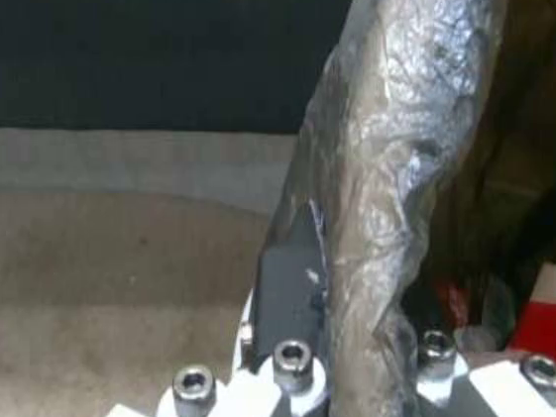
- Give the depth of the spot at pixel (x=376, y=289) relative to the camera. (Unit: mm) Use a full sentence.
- The spot at pixel (x=376, y=289) appears at a camera distance of 84 millimeters.
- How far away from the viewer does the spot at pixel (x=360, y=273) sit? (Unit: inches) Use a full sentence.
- The spot at pixel (x=360, y=273) has a depth from the camera of 3.3 inches.
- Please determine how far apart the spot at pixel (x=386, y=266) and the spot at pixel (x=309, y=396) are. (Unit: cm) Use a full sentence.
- The Euclidean distance from the spot at pixel (x=386, y=266) to the spot at pixel (x=309, y=396) measures 2.2 centimeters.
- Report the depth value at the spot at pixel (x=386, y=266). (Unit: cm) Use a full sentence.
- The depth of the spot at pixel (x=386, y=266) is 8.5 centimeters.
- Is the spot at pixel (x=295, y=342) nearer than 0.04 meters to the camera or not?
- Nope
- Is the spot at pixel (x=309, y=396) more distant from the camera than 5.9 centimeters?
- Yep
